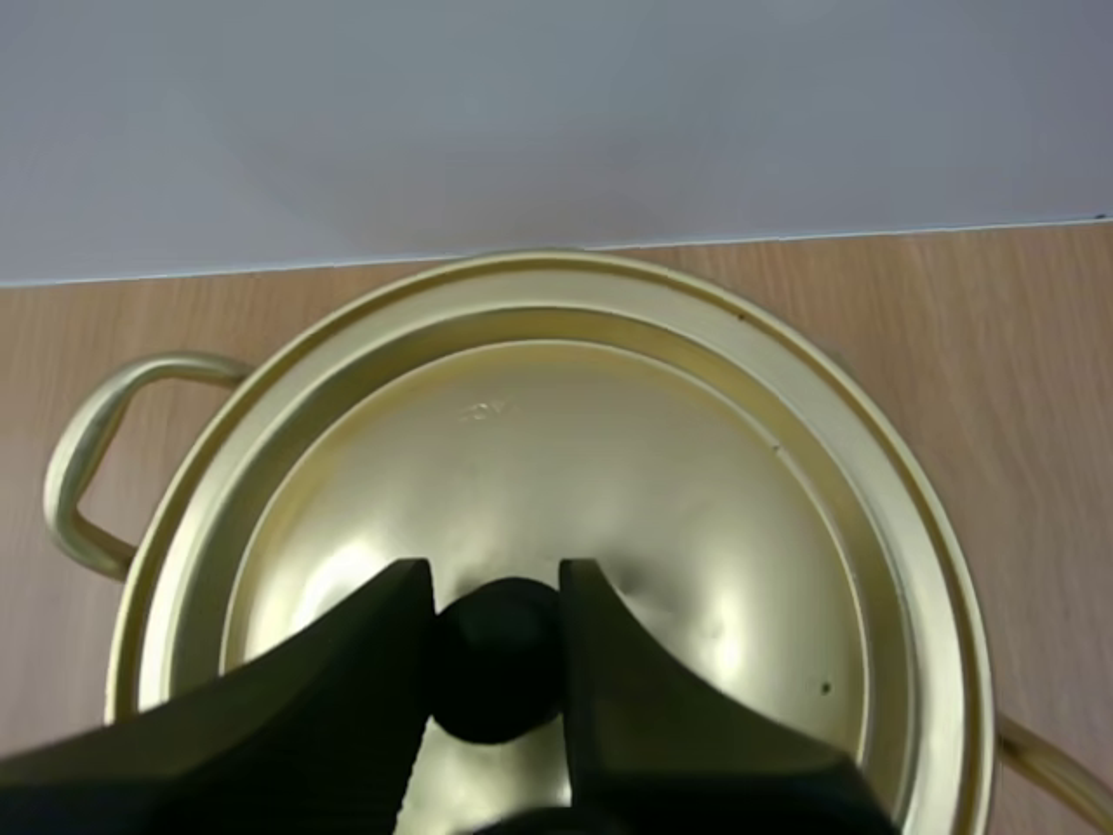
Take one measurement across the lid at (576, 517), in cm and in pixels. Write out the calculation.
Actual size: about 16.1 cm
Edge pixels: (186, 461), (966, 573)
Size in the image = sqrt((966 - 186)^2 + (573 - 461)^2) = 788 px
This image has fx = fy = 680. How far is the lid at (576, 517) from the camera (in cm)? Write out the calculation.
Distance = focal length * actual size / size in the image = 680 * 16.1 / 788 = 13.9 cm
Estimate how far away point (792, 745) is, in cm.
5.8
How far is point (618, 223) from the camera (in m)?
0.220
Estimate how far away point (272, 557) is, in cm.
14.9
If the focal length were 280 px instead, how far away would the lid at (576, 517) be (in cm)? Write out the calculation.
Distance = focal length * actual size / size in the image = 280 * 16.1 / 788 = 5.7 cm
